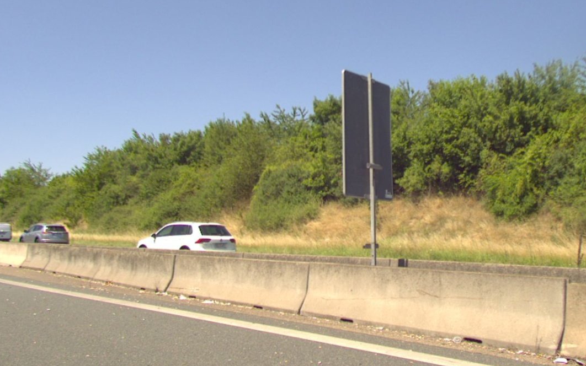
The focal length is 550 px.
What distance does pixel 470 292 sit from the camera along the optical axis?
254 inches

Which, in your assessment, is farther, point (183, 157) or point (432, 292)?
point (183, 157)

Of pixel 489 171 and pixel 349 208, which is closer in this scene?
pixel 489 171

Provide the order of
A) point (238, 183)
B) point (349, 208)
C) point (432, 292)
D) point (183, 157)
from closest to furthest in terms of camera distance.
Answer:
point (432, 292) < point (349, 208) < point (238, 183) < point (183, 157)

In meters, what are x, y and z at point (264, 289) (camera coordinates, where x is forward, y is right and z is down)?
(9.30, -0.48, 1.76)

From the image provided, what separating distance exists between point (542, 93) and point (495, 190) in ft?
22.7

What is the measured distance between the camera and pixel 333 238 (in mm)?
37459

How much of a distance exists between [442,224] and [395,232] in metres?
3.03

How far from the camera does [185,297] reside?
10763 mm

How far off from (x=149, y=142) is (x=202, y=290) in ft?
236

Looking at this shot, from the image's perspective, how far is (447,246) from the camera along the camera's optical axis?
27.8m

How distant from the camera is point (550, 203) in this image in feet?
98.8

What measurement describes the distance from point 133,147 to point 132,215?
11.7 metres

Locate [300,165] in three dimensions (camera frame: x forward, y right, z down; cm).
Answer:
(4585, 69, -142)

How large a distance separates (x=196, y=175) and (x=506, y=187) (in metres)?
33.9

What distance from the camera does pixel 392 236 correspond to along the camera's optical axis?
34630mm

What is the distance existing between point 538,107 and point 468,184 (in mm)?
6342

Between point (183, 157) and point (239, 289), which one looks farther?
point (183, 157)

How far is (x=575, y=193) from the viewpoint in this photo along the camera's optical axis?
29.0 metres

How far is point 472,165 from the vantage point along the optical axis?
113ft

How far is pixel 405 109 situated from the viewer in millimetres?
48113

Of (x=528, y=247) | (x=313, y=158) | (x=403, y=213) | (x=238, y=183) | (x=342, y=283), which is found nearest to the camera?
(x=342, y=283)

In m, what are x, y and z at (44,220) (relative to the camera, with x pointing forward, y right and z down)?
(73.29, -31.81, 4.85)
